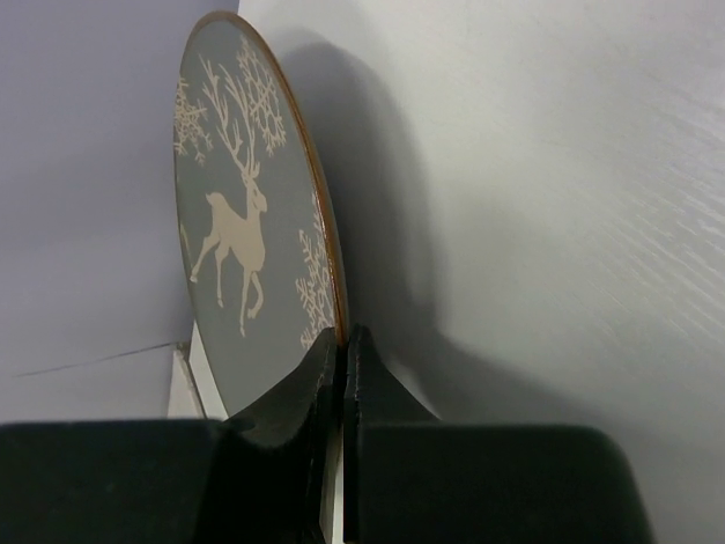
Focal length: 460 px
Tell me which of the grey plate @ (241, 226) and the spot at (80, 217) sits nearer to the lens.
The grey plate @ (241, 226)
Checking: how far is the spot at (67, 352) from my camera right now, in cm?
40.6 centimeters
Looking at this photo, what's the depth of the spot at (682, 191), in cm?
7.5 centimeters
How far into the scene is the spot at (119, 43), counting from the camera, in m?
0.273 meters
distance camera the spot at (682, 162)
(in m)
0.075 meters
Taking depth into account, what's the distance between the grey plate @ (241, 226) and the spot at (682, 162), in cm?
16.8 centimeters
